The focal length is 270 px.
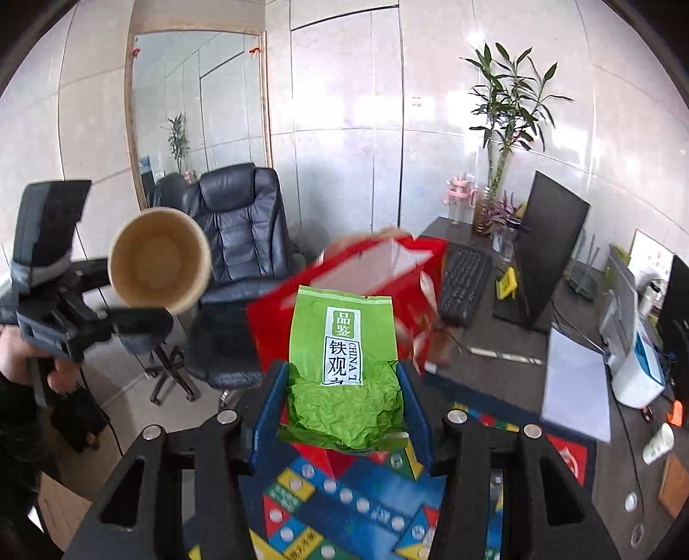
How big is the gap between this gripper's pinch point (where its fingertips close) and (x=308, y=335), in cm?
2.5

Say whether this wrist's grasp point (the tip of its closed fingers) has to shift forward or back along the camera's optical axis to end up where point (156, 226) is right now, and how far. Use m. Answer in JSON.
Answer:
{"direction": "forward", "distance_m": 0.024}

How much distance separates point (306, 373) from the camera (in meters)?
0.117

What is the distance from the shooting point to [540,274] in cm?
47.2

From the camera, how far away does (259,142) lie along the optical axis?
1.739 metres

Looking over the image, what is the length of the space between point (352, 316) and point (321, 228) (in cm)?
181.9

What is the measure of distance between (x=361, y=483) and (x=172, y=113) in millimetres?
3656

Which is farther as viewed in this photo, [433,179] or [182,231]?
[433,179]

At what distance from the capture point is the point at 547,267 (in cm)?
43.7

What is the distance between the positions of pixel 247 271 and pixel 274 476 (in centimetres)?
110.7

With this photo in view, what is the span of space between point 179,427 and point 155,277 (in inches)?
53.60

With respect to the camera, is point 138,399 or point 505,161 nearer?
point 505,161

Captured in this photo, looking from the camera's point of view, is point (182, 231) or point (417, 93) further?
point (417, 93)

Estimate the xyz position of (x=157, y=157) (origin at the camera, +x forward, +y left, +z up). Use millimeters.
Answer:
(2653, 2540, 1958)

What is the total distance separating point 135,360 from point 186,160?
7.751 feet

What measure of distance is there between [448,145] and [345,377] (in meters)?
1.377

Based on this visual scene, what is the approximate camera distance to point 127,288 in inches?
5.58

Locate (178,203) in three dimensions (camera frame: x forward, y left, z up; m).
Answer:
(1.549, 1.146, 0.676)

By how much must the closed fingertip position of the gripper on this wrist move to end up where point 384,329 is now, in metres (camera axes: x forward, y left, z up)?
(0.008, -0.022, 0.020)

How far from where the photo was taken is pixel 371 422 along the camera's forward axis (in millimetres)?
95

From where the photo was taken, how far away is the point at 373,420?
0.095 m

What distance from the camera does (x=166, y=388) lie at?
129.2 centimetres

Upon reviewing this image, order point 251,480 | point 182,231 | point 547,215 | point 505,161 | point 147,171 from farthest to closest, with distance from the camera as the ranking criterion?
point 147,171
point 505,161
point 547,215
point 251,480
point 182,231

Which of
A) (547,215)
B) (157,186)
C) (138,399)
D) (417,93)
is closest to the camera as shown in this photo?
(547,215)

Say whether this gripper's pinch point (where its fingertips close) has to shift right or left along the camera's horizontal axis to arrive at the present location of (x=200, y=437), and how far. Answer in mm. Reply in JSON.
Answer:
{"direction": "left", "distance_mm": 43}

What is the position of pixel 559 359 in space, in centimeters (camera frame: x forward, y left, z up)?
(47.3, -53.7, -14.9)

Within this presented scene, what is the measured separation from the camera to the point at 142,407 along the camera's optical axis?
45.86 inches
